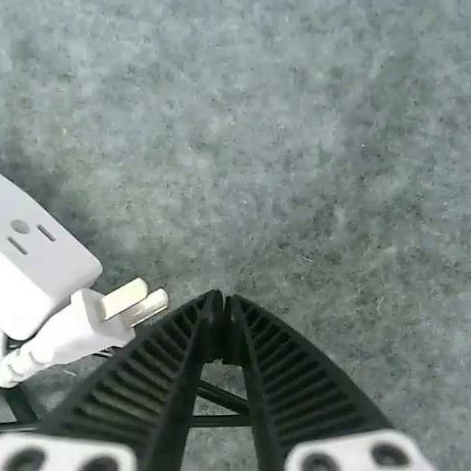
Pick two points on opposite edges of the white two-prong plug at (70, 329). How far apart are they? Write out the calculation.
Real span ≈ 4.7 cm
Edge pixels: (13, 350), (166, 294)
Span in the image = √((166 - 13)² + (350 - 294)²) = 163 px
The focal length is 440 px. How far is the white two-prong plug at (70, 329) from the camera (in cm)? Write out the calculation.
Distance from the camera = focal length × real span / span in the image = 440 × 4.7 / 163 = 12.7 cm
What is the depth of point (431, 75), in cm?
16.0
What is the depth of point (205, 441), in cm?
14.9
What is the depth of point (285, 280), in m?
0.154
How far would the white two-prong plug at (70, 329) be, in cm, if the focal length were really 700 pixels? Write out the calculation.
Distance from the camera = focal length × real span / span in the image = 700 × 4.7 / 163 = 20.2 cm
